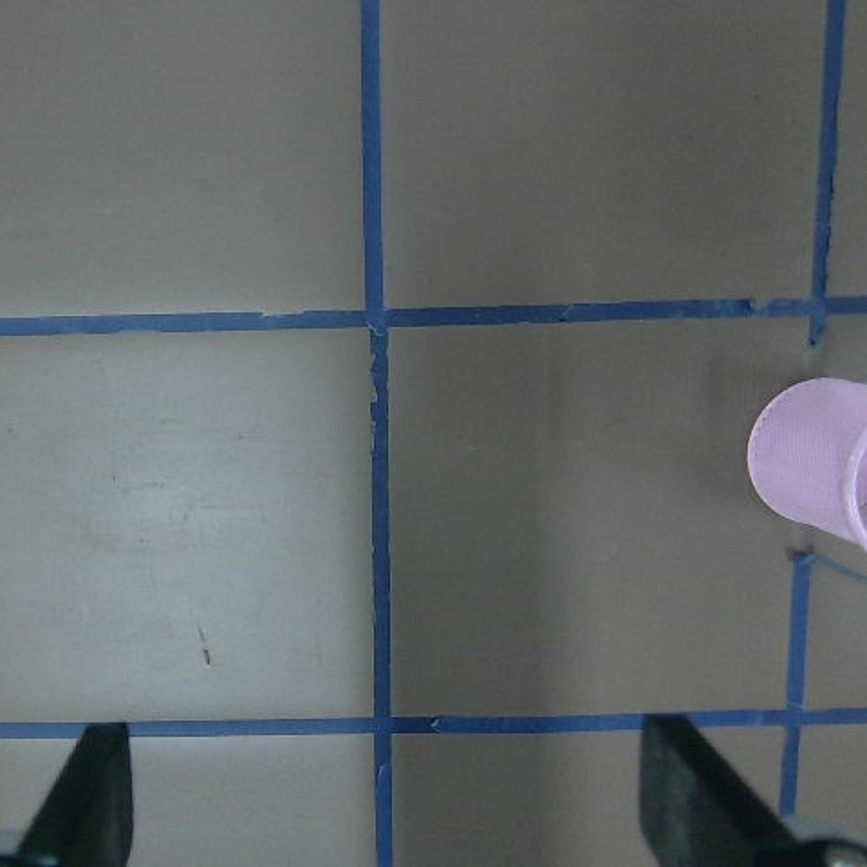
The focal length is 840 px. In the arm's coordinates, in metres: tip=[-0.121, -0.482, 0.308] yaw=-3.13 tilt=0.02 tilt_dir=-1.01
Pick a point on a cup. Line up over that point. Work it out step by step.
Cup: at (824, 470)
Spot straight below the gripper: (348, 484)
Offset right in the picture: about 0.221 m
Offset up in the picture: about 0.014 m
Picture right, in the arm's axes = (cos(yaw), sin(yaw)) = (cos(-3.13), sin(-3.13)) = (-1.000, -0.012)
Picture up, in the arm's axes = (-sin(yaw), cos(yaw)) = (0.012, -1.000)
Move = offset right * picture right + offset up * picture up = 0.221 * (-1.000, -0.012) + 0.014 * (0.012, -1.000) = (-0.221, -0.017) m
Target = tip + move = (-0.121, -0.482) + (-0.221, -0.017) = (-0.342, -0.499) m
Length of the move = sqrt((-0.221)^2 + (-0.017)^2) = 0.222 m
Lined up already (within 0.02 m)? 0.222 >= 0.02, so no
